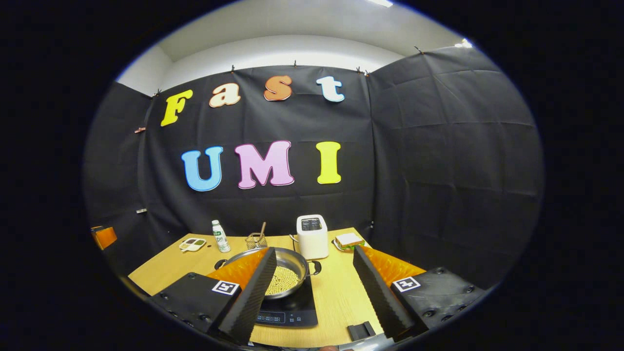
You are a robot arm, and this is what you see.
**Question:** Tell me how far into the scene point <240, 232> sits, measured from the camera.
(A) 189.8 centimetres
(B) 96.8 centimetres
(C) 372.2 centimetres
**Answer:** (B) 96.8 centimetres

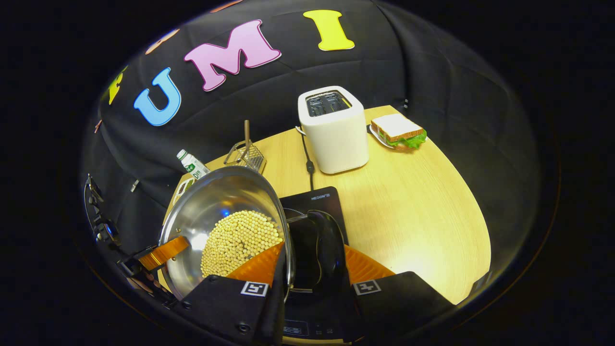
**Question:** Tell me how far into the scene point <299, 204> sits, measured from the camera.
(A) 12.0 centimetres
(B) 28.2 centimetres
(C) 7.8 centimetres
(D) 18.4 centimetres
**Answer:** (B) 28.2 centimetres

